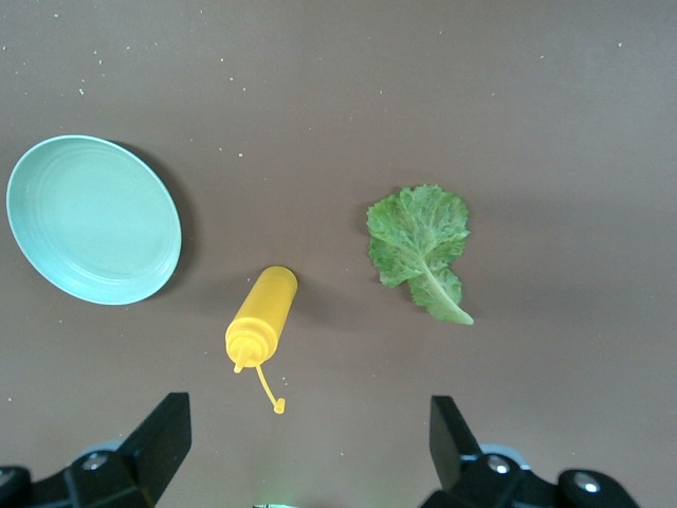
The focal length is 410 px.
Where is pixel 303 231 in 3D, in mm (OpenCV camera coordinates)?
(-44, -28, 475)

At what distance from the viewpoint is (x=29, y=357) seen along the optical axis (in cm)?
56.0

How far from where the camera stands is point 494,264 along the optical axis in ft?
1.56

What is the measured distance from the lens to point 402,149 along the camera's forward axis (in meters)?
0.44

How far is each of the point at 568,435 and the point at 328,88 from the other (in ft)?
1.80

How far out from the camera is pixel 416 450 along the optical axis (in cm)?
58.1

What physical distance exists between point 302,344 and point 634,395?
0.44 m

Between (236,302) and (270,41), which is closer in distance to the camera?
(270,41)

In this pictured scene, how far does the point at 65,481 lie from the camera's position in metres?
0.10

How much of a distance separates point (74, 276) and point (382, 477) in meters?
0.50

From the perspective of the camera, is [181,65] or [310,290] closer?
[181,65]

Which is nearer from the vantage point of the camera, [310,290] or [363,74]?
[363,74]

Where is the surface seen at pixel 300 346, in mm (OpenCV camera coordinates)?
(-52, 117, 530)

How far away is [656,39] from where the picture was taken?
0.39 m

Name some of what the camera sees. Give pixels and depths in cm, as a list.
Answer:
- yellow squeeze bottle (262, 319): 37.2 cm
- brown tabletop (550, 127): 42.1 cm
- lettuce leaf (420, 247): 45.1 cm
- mint-green plate (93, 219): 47.9 cm

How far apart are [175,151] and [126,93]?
0.247ft

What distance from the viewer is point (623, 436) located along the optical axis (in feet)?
1.81

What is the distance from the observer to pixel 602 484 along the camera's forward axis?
0.09 metres
